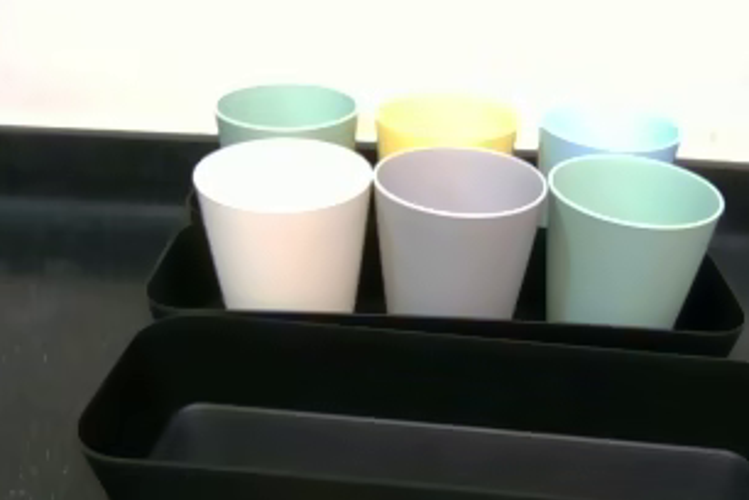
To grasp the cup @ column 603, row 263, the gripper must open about 6.5 centimetres.
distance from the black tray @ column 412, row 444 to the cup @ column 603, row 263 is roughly 10.8 centimetres
